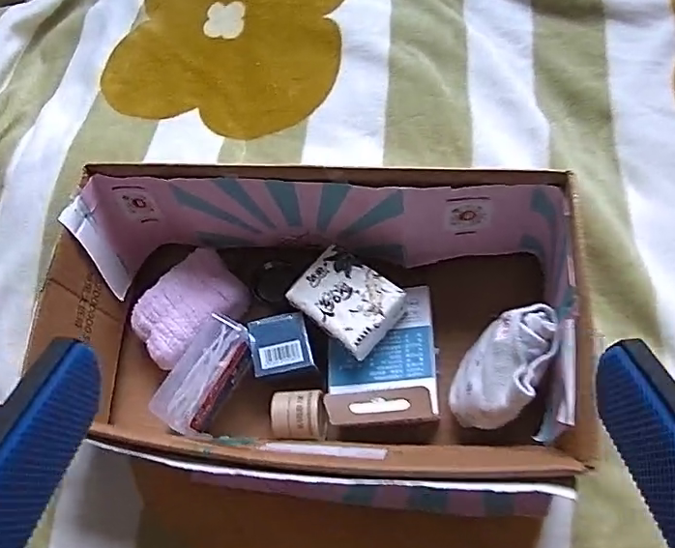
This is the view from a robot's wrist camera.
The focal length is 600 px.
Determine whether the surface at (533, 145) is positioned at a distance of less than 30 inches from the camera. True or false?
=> True.
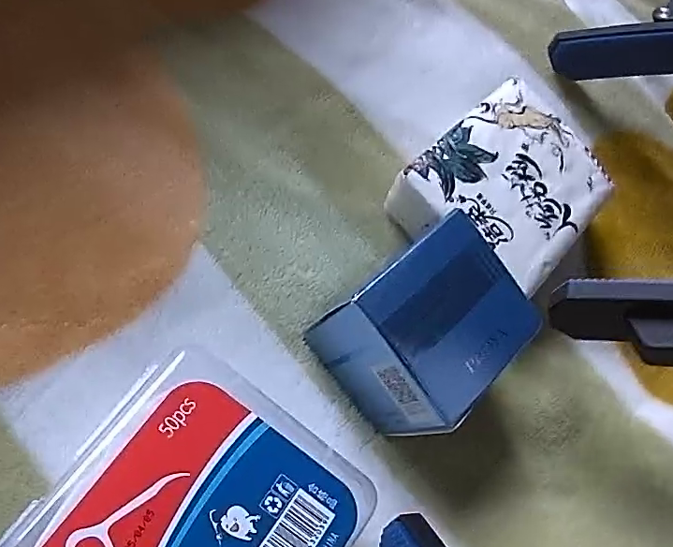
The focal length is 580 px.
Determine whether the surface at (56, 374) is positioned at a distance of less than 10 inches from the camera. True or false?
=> True.
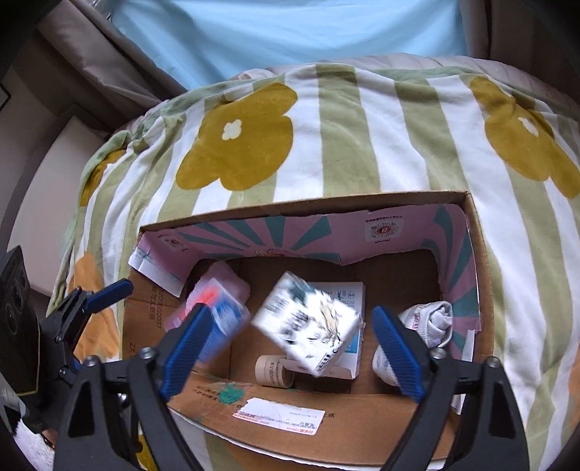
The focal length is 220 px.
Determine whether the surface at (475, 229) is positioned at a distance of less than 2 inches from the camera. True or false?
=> False.
